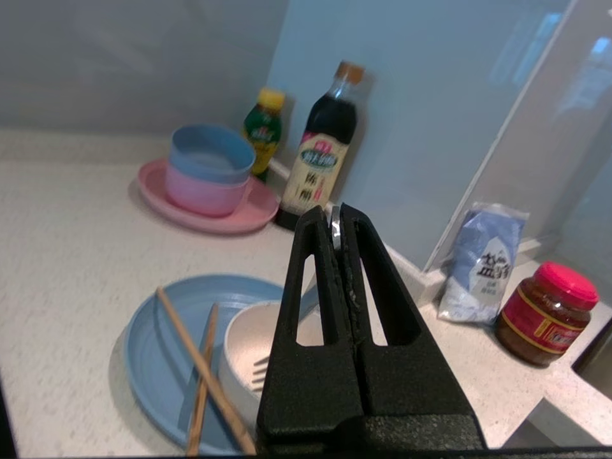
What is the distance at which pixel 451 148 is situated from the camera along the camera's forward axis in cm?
50.7

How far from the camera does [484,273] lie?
0.525 m

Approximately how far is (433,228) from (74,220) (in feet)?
1.413

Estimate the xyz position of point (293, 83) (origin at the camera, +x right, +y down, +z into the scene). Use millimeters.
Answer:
(-23, -248, 707)

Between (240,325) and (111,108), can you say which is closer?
(240,325)

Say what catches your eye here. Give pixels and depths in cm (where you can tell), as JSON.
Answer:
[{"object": "silver utensil", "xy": [260, 373]}, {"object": "small white round bowl", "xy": [250, 347], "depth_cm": 35.2}, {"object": "thin wooden chopsticks", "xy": [204, 373], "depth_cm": 31.3}]

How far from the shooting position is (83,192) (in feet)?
1.720

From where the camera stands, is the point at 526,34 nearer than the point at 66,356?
No

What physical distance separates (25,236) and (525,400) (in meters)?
0.556

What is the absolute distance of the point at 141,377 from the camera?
0.306 m

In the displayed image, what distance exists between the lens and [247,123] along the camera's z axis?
691 millimetres

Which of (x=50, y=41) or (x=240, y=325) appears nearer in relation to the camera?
(x=240, y=325)

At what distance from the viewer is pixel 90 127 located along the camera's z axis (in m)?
0.623

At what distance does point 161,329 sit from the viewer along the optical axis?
1.162 ft

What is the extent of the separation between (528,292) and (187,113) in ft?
1.927

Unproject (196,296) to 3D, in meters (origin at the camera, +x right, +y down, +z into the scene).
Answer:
(-0.107, 0.064, 0.399)

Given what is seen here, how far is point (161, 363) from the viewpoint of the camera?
328 millimetres

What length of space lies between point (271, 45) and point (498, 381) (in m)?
0.629
